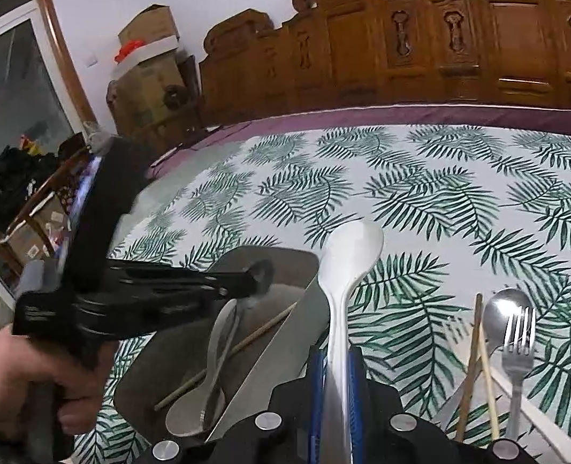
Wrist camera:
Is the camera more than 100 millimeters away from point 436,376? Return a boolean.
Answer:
true
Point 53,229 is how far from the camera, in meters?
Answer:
about 1.327 meters
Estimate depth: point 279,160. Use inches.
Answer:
about 27.5 inches
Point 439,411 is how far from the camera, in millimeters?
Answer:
about 183 millimeters
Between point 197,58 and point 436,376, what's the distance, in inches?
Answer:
about 88.6 inches
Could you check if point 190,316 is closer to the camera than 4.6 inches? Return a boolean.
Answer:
false
